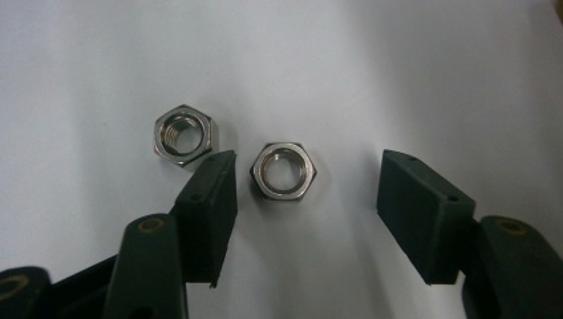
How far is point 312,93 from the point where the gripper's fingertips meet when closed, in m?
0.033

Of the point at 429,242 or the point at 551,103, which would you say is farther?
the point at 551,103

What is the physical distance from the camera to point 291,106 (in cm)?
11.4

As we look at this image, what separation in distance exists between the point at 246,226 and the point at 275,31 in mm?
80

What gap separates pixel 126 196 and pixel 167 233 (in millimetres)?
60

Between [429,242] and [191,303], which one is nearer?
[429,242]

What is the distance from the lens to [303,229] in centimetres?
10.6

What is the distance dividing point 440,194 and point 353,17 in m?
0.088

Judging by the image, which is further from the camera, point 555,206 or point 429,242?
point 555,206

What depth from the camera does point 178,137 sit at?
111 mm

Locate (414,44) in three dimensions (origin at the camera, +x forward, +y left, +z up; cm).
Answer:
(11.9, -5.5, 4.7)

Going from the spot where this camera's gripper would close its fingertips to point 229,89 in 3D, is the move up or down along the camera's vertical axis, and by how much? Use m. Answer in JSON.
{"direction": "up", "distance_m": 0.034}

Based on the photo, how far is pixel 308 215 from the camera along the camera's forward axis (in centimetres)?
10.6

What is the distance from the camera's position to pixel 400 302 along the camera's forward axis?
101mm

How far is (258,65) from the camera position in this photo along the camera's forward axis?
11.8cm

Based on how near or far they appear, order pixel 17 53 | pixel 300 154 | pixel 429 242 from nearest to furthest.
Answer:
pixel 429 242 → pixel 300 154 → pixel 17 53

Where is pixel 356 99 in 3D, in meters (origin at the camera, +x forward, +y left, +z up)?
(0.115, -0.030, 0.024)

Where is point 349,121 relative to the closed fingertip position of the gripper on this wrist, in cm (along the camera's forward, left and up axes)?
(0.1, -1.8, 2.1)

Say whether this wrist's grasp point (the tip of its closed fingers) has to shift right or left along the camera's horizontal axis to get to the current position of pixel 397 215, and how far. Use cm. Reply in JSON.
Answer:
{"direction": "right", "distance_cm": 2.4}

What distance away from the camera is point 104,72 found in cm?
11.8

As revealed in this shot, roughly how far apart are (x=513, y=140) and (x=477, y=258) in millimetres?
74

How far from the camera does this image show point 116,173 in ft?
0.361

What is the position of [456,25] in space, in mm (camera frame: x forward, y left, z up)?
(120, -73, 56)

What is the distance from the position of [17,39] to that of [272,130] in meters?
0.115

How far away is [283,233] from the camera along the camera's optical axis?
0.346 ft

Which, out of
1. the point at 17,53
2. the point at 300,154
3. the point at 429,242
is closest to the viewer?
the point at 429,242

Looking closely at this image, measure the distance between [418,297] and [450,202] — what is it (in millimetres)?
55
